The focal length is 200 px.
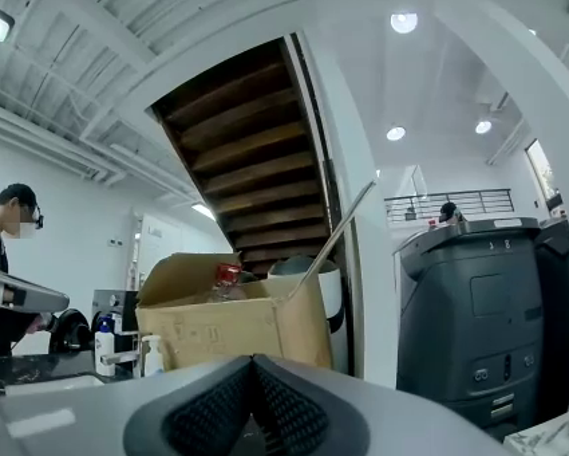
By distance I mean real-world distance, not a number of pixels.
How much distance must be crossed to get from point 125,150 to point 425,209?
649.5cm

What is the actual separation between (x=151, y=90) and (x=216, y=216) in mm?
1400

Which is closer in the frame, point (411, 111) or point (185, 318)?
point (185, 318)

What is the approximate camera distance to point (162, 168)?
2199mm

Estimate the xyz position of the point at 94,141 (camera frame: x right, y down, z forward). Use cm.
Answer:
(-182.6, -94.9, 146.1)

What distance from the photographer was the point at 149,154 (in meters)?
2.07

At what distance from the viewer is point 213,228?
4019mm

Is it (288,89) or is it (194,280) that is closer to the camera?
(194,280)

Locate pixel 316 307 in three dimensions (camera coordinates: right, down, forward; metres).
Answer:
(0.106, 0.249, 0.610)

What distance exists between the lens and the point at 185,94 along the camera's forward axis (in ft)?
5.07

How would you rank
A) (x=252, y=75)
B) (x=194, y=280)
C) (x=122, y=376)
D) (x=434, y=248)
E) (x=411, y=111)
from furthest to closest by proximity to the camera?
(x=411, y=111) > (x=252, y=75) > (x=194, y=280) > (x=434, y=248) > (x=122, y=376)

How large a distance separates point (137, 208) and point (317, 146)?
2.55m

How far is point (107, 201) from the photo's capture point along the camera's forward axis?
208.3 centimetres

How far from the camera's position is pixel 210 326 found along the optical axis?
0.39m

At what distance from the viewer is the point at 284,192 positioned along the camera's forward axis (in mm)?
2004

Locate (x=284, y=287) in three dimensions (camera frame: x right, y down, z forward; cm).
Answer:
(0.4, 27.5, 91.4)

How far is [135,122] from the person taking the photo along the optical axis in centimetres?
147.1

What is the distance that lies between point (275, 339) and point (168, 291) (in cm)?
49.5

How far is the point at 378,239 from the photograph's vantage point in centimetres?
58.3

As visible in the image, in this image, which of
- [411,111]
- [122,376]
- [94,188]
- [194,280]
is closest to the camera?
[122,376]

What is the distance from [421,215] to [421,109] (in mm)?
2645

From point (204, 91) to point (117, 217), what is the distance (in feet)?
6.47

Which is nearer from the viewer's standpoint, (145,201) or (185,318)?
(185,318)
